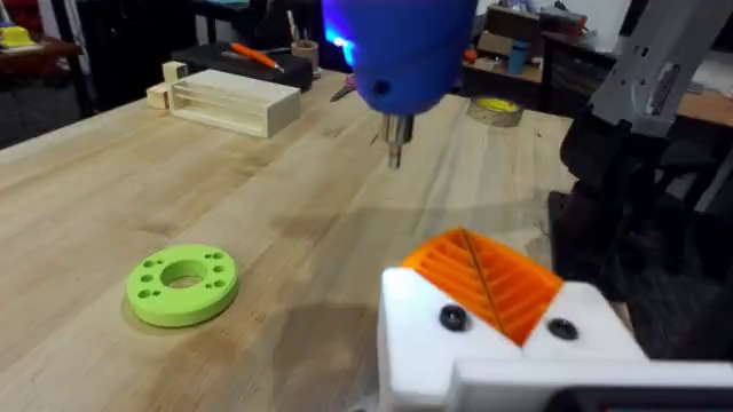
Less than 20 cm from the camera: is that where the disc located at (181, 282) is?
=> no
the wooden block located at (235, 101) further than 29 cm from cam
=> yes
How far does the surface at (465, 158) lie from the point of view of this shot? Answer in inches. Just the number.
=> 26.3
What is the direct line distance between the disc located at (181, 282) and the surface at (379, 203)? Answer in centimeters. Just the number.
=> 25.1
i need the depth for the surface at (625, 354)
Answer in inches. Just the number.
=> 4.4
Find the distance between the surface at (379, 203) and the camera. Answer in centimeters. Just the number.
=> 52.8
